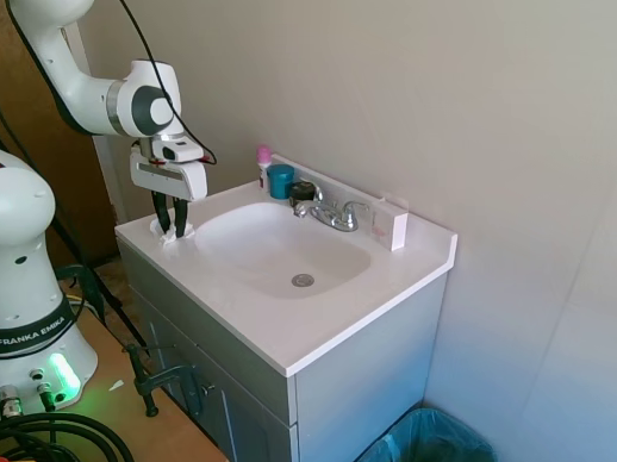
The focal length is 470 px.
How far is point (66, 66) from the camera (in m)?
0.767
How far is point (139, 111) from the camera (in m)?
0.796
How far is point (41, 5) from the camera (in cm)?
62.6
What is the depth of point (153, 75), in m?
0.842
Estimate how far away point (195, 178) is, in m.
0.923
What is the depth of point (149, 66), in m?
0.845
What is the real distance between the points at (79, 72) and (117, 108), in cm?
10.2
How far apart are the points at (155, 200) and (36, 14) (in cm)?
41.4
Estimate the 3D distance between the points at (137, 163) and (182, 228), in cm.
16.3
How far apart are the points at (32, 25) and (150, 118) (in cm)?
19.8
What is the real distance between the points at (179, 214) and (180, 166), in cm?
12.1
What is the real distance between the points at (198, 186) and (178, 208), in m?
0.084
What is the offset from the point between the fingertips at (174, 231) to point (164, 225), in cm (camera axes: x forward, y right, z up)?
0.2, -2.2, 1.3
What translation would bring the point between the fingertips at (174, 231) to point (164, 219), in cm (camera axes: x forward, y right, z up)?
-0.2, -2.0, 2.6
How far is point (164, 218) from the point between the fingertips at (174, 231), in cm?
3.5
